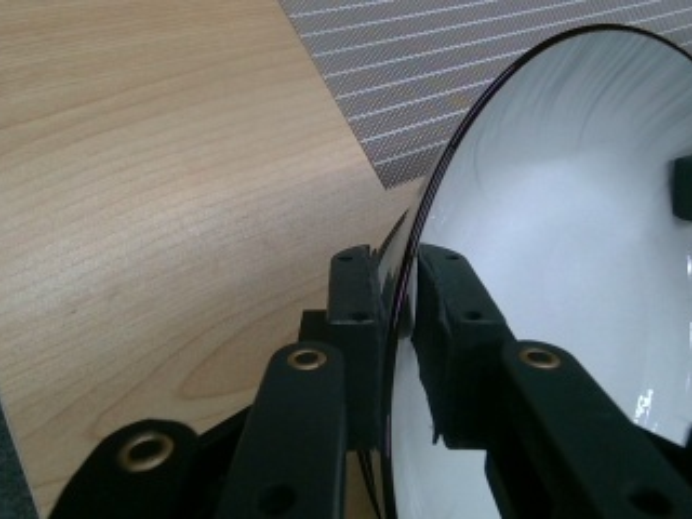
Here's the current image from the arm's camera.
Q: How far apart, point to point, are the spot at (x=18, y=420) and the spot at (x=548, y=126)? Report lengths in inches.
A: approx. 7.2 inches
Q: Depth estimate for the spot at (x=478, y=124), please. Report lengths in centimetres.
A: approx. 11.7 centimetres
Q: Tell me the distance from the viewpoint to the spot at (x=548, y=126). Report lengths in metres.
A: approx. 0.134 metres
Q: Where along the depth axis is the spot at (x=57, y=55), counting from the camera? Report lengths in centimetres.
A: approx. 19.2 centimetres
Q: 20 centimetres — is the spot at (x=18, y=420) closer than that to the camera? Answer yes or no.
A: yes
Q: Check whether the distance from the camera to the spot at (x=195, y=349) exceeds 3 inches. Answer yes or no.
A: yes
